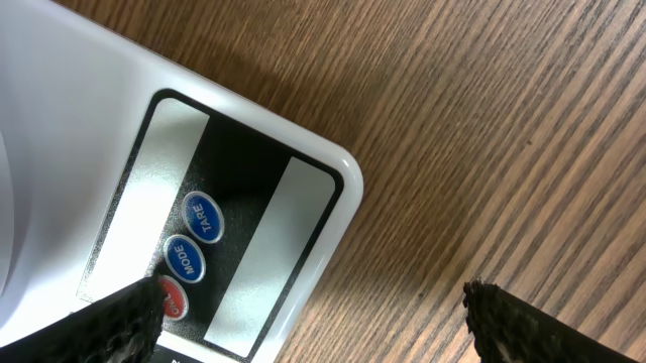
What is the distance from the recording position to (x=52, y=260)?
3.67 inches

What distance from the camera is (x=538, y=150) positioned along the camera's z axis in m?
0.10

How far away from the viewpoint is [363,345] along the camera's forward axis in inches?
4.55

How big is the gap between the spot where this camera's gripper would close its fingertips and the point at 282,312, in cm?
1.3

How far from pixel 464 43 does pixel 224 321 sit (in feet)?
0.36

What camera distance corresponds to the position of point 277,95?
0.10m

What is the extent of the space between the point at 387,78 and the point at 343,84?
1.3 centimetres

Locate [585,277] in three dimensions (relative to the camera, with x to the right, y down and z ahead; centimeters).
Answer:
(8.6, 3.1, 10.6)

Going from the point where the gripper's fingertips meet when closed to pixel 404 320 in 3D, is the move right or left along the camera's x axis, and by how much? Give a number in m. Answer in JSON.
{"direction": "right", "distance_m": 0.029}

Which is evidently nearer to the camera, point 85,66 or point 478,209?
point 85,66

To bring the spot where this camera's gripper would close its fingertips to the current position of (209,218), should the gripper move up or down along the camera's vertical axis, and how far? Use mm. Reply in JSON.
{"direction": "up", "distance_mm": 24}

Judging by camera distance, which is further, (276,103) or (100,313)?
(276,103)

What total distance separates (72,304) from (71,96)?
0.06 metres

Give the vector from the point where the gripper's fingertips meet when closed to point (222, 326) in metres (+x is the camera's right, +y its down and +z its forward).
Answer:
(-0.030, 0.010, 0.003)

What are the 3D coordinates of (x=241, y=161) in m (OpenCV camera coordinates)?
(-0.022, -0.006, 0.088)

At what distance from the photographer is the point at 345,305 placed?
114 mm

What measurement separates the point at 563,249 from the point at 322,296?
0.08 metres

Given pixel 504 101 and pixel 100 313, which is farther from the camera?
pixel 504 101

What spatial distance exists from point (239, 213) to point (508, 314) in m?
0.07

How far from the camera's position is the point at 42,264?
9.3 centimetres

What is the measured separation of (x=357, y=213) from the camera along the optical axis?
0.11 m

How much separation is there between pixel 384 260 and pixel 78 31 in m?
0.11

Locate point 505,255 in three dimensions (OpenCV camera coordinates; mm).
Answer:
(60, 24, 107)

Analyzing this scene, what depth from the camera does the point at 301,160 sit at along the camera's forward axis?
88 millimetres

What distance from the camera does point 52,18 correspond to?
0.275 ft
